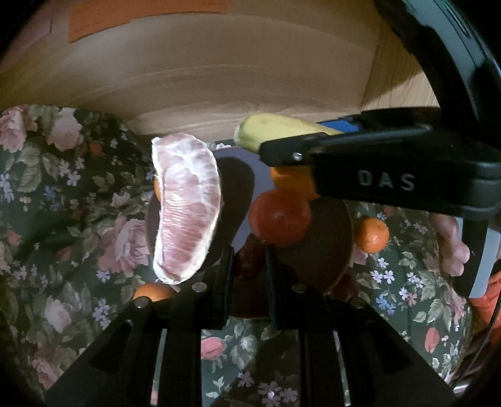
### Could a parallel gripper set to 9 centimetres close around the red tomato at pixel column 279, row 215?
yes

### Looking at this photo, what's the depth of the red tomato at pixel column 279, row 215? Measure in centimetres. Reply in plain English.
13.7 centimetres, roughly.

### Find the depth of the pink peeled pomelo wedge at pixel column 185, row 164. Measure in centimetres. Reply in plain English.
Approximately 12.6 centimetres.

